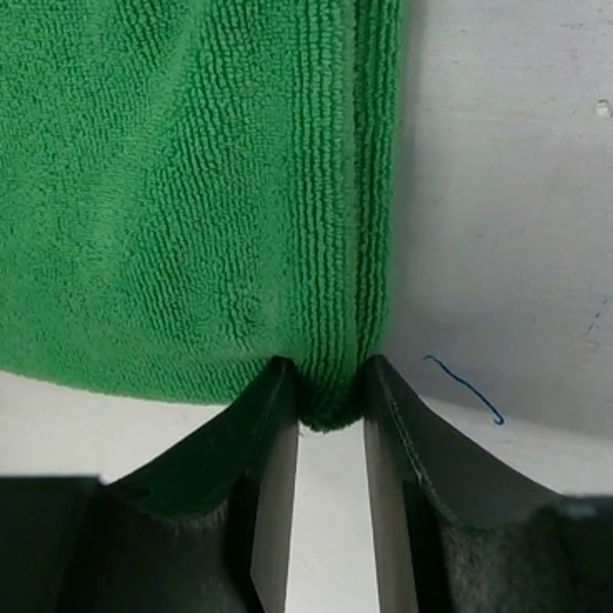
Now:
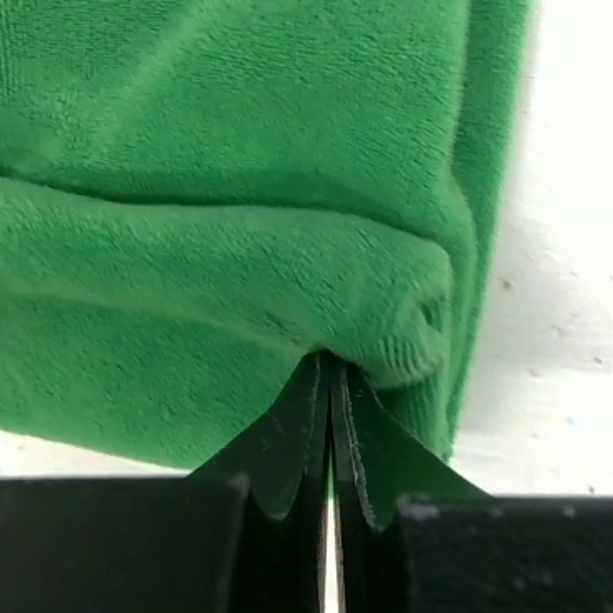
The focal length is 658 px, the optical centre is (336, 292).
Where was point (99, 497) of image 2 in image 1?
on the gripper
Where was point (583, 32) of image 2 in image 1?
out of view
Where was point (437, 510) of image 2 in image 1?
on the gripper
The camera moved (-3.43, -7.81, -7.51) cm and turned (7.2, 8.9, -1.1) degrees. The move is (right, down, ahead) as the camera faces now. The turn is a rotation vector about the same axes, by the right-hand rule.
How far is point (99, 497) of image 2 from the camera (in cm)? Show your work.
Match in image 1: it moves with the camera, so can't triangulate
Estimated depth ~ 3.4 cm
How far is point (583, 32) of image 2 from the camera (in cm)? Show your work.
Match in image 1: out of view, so can't triangulate
Estimated depth ~ 13.8 cm
